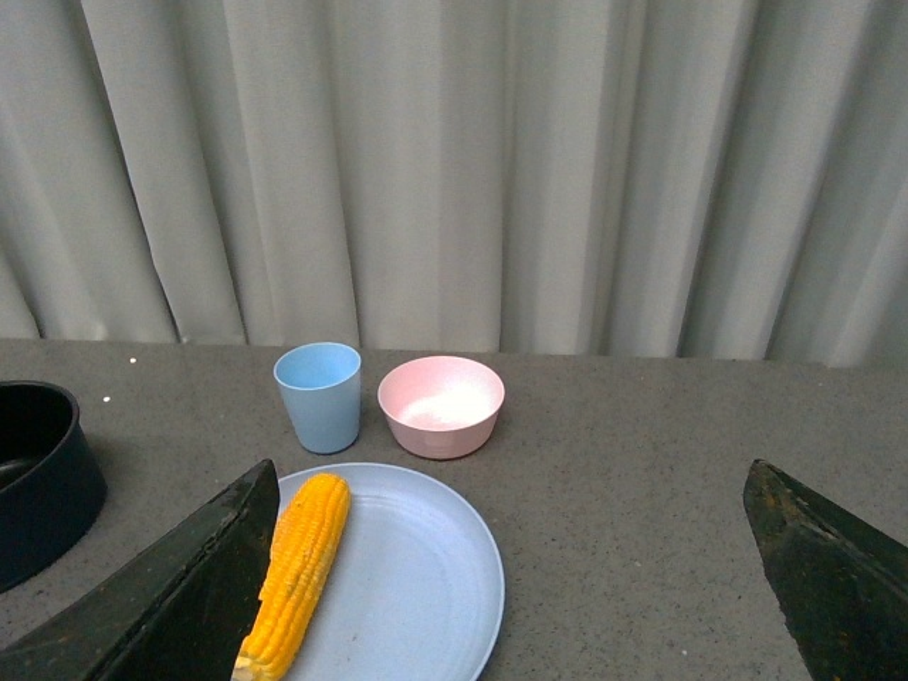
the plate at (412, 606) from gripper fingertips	32.5 cm
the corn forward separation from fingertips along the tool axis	20.2 cm
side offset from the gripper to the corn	left by 11.0 cm
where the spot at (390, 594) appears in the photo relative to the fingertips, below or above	below
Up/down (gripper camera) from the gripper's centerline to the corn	down
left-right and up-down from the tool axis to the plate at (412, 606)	left by 3.8 cm, down by 27.6 cm
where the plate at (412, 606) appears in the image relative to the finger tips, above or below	below
